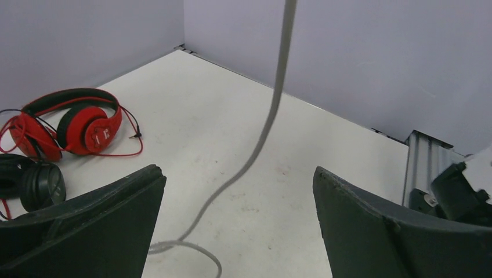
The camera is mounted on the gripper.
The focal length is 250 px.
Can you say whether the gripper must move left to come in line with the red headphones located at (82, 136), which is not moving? Yes.
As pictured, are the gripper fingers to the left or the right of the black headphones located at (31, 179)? Right.
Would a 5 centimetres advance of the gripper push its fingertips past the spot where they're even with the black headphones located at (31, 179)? No.
